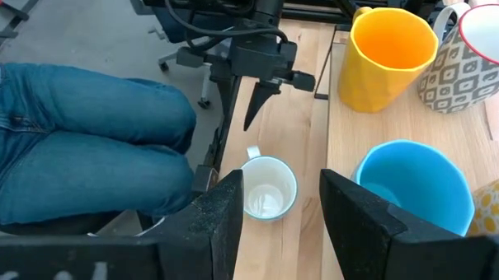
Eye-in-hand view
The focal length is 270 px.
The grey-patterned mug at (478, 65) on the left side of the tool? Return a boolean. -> false
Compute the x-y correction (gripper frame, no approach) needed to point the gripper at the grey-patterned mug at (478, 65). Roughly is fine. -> It's 20 centimetres right and 3 centimetres up in the gripper's frame.
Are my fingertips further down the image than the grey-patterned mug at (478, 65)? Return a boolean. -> True.
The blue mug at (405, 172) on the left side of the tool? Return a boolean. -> false
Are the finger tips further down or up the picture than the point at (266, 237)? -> In the picture, the finger tips appear further up.
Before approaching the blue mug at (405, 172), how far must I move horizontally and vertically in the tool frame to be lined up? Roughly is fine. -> To line the gripper up with the blue mug at (405, 172) in its own frame, it should move 13 centimetres right and 7 centimetres down.
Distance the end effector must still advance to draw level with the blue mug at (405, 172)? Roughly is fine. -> That'd be 14 centimetres.
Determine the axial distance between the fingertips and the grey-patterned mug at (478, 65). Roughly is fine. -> 17 centimetres along the approach axis.
